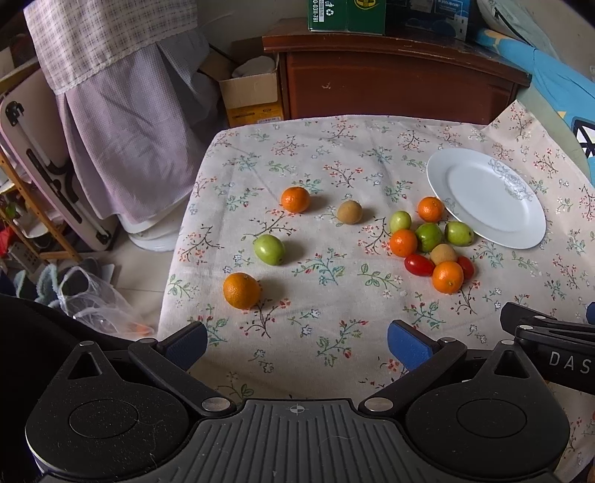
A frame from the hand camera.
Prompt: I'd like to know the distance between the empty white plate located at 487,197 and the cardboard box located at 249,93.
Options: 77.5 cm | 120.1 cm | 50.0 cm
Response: 50.0 cm

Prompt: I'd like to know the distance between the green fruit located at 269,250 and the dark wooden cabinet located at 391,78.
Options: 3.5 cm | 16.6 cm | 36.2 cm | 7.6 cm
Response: 36.2 cm

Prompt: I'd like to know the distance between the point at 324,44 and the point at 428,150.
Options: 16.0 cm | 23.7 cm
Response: 23.7 cm

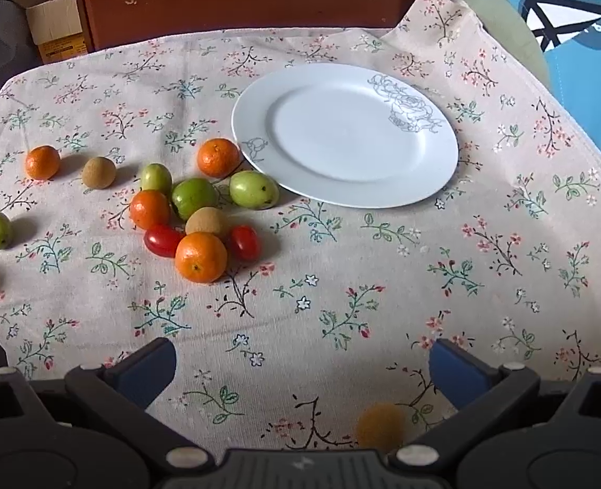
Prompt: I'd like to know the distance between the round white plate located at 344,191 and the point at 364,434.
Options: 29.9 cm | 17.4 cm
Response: 17.4 cm

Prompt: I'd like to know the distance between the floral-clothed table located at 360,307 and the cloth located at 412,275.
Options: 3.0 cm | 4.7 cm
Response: 4.7 cm

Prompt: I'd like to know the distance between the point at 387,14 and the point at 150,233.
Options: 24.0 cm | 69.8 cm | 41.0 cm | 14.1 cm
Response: 41.0 cm

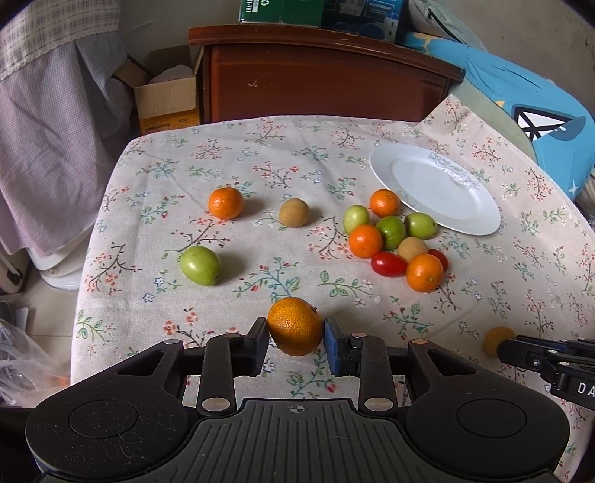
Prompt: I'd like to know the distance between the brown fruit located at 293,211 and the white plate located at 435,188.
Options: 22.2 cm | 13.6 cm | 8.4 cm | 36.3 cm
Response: 22.2 cm

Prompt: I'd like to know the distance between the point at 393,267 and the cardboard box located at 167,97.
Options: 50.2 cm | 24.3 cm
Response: 50.2 cm

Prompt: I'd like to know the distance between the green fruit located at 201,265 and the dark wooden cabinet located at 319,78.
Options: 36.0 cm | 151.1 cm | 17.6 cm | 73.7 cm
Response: 36.0 cm

